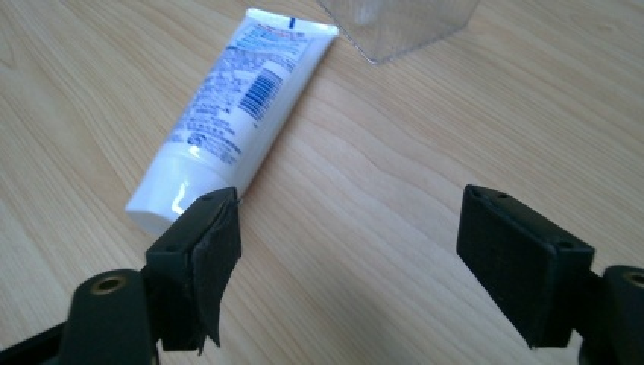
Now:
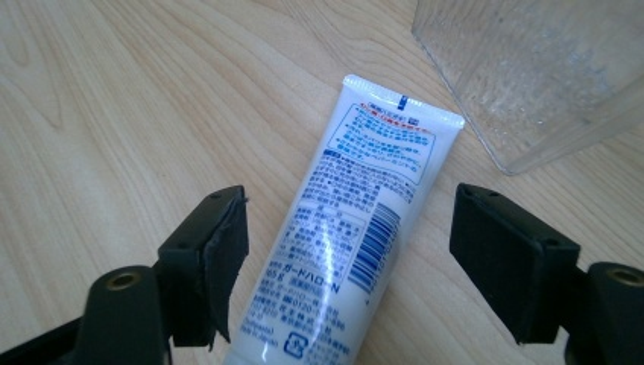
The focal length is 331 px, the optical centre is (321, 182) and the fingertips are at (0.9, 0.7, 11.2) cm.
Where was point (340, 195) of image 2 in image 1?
[236, 66]
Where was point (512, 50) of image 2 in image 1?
out of view
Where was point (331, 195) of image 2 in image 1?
[229, 67]
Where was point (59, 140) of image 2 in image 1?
[13, 74]
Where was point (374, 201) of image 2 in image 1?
[260, 67]
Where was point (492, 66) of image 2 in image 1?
out of view
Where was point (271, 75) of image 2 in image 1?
[190, 17]
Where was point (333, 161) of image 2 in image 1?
[232, 51]
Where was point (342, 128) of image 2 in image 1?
[241, 35]
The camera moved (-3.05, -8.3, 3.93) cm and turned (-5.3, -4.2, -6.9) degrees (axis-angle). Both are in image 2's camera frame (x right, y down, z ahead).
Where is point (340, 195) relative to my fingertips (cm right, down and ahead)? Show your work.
Same point in image 1: (236, 66)
Lens distortion: small
Without the rotation = (236, 66) rotated by (5.3, 4.2, 6.9) degrees = (275, 24)
Shift in y = 24 - 195 = -171 px
Pixels from centre = 24 - 182 = -158 px
Depth = (focal length × move down - pixels from centre × move ahead) / shift = (331 × (-8.3) - (-158) × 3.93) / (-171) = (-2747.3 - (-620.94)) / (-171) = -2126.36 / (-171) = 12.4 cm
Right of the camera = (x - centre x) × depth / focal length = (340 - 321) × 12.4 / 331 = 0.7 cm
Down from the camera = (y - centre y) × depth / focal length = (195 - 182) × 12.4 / 331 = 0.5 cm
From the fingertips = (right, down, depth) - fingertips = (0.7, 0.5, 12.4) - (0.9, 0.7, 11.2) = (-0.2, -0.2, 1.2) cm
Between the fingers? maybe
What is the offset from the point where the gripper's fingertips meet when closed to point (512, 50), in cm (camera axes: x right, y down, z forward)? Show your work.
Same point in image 1: out of view, so can't triangulate
Depth ≈ 12.0 cm
Right of the camera = (x - centre x) × depth / focal length = (512 - 321) × 12.0 / 331 = 6.9 cm
Down from the camera = (y - centre y) × depth / focal length = (50 - 182) × 12.0 / 331 = -4.8 cm
From the fingertips = (right, down, depth) - fingertips = (6.9, -4.8, 12.0) - (0.9, 0.7, 11.2) = (6.0, -5.5, 0.8) cm
Between the fingers? no
